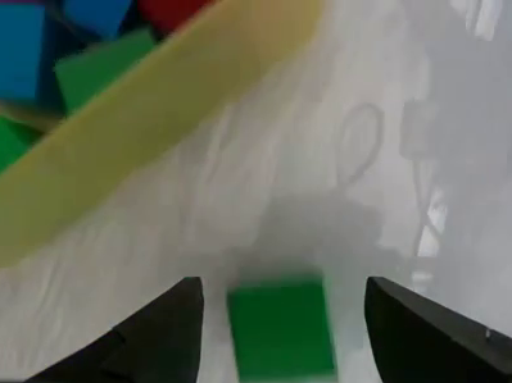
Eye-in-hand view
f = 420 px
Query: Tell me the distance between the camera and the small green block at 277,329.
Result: 5.1 inches
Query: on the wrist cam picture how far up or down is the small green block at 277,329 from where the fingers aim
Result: down by 0.7 inches
